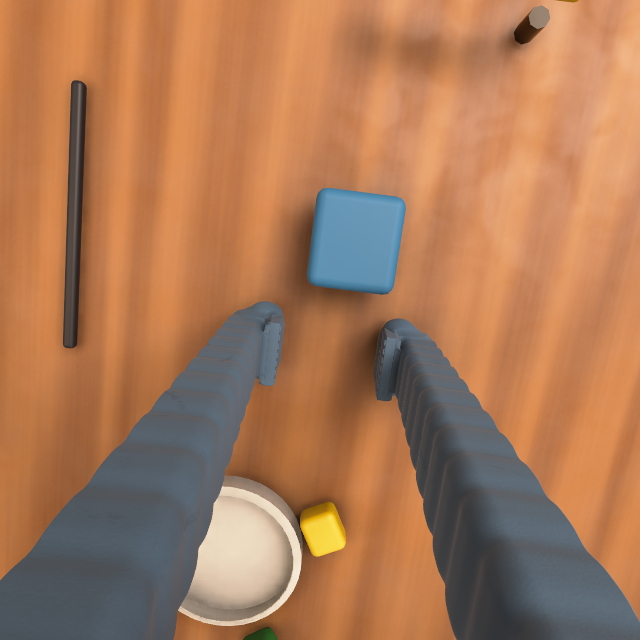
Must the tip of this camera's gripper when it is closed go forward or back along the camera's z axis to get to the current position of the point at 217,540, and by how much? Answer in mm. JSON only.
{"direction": "forward", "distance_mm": 43}

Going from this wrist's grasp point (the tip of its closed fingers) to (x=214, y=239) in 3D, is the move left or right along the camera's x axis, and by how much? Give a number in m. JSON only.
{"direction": "left", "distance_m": 0.075}

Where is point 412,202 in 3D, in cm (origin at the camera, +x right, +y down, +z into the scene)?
(5.9, -7.5, 30.3)

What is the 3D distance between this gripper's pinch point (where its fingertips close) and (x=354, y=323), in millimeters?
28

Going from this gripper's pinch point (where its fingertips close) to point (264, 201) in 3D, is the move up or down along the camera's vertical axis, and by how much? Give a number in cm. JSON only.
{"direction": "up", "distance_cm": 9.5}

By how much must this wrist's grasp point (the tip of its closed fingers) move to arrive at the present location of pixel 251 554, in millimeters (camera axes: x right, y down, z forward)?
(-56, 154, 45)

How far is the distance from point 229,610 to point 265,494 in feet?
0.340

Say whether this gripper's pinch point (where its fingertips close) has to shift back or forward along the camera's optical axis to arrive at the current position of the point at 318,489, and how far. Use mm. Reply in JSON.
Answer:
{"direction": "forward", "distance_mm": 37}

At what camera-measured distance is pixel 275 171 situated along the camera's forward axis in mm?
301

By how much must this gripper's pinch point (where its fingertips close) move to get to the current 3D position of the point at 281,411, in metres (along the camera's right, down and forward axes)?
(-0.033, 0.045, 0.027)

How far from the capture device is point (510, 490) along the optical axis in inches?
4.51

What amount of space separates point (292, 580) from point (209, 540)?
0.219 feet

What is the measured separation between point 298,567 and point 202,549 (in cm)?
7.3

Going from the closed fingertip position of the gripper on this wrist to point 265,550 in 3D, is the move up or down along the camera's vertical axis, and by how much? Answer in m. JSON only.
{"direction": "down", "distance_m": 0.151}

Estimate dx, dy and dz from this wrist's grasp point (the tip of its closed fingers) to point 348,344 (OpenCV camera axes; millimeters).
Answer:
(13, -2, 17)

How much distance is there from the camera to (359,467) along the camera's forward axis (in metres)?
0.335

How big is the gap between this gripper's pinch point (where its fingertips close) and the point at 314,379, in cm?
3.3

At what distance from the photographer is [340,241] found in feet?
0.852

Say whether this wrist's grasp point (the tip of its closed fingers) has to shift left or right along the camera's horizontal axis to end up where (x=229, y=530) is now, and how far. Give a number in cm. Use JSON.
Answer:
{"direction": "left", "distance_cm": 7.2}

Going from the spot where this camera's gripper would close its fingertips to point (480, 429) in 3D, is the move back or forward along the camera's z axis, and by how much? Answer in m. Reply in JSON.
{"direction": "back", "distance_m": 0.151}
